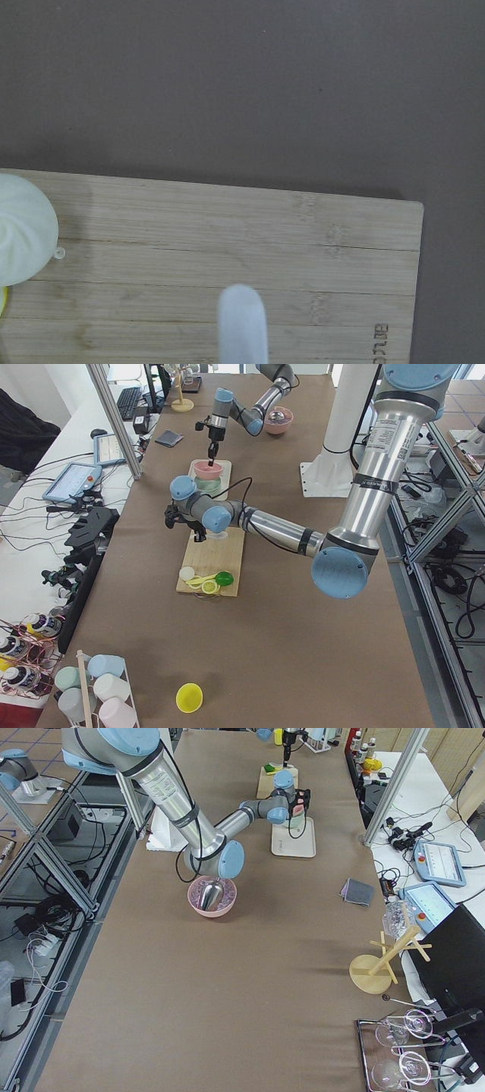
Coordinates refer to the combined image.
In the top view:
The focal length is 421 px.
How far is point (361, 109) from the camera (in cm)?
29.0
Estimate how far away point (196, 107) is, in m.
0.27
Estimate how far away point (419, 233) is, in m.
0.29
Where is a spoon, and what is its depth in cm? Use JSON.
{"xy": [243, 348], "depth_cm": 14.7}
